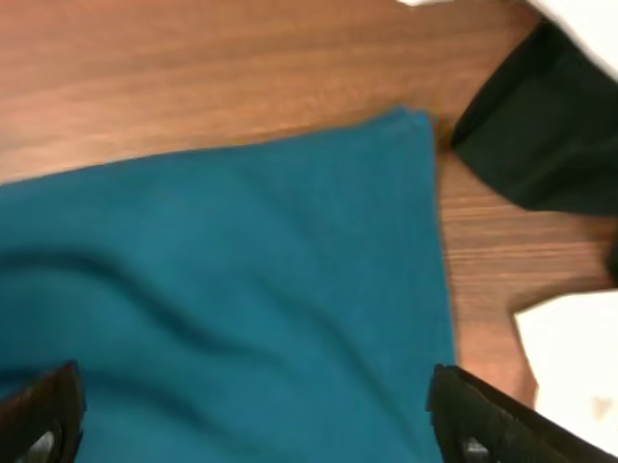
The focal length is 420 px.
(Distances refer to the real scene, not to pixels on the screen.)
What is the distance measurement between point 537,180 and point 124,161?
0.246 m

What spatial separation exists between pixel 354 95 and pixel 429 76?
0.043m

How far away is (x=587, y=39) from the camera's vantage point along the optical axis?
21.1 centimetres

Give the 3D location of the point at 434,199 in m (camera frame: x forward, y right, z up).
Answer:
(0.244, 0.070, 0.018)

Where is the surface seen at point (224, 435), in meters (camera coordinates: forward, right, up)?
(0.251, -0.052, -0.125)

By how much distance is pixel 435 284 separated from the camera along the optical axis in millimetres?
242

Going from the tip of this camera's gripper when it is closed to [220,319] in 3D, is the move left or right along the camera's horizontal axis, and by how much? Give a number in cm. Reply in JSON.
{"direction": "left", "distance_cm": 4.5}

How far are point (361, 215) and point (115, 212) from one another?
0.160m

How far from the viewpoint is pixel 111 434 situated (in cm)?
25.9

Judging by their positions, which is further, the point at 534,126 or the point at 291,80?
the point at 291,80

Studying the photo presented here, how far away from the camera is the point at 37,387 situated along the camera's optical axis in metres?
0.071

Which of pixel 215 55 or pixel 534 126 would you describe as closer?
pixel 534 126

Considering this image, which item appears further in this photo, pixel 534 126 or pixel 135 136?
pixel 135 136

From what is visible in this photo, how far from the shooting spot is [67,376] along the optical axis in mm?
82

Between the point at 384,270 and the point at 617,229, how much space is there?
120 mm

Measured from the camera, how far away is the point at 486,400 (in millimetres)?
77

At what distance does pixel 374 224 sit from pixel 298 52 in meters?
0.116

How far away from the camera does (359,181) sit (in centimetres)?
25.0

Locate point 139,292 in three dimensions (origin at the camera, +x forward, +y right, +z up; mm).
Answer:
(262, -110, -40)

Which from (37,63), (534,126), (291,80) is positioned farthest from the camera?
(37,63)

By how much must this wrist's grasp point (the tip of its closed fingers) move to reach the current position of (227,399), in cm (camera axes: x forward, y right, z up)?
(15.8, -4.0, -6.9)

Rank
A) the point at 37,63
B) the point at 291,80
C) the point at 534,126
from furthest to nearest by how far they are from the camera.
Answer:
1. the point at 37,63
2. the point at 291,80
3. the point at 534,126

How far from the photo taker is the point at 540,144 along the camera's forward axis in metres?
0.227

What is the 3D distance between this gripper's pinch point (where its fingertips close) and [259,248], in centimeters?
16.3

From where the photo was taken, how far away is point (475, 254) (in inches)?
9.48

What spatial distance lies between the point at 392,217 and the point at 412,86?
0.078m

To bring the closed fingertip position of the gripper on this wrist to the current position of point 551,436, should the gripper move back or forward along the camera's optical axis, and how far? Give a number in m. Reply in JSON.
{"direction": "back", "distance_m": 0.028}
